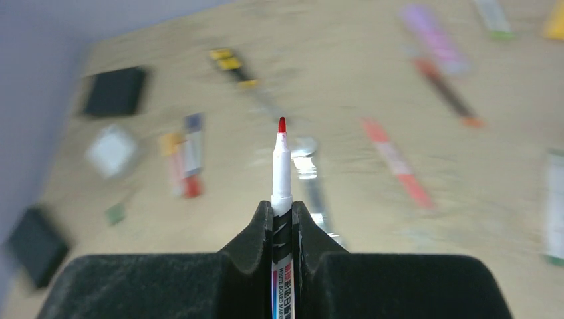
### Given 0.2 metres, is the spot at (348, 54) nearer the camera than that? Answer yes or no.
No

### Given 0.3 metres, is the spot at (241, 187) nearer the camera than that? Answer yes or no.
No

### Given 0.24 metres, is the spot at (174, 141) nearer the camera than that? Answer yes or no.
No

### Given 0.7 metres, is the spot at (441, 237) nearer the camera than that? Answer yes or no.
Yes

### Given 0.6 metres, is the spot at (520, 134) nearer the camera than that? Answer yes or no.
Yes

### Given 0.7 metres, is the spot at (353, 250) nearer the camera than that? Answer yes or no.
Yes

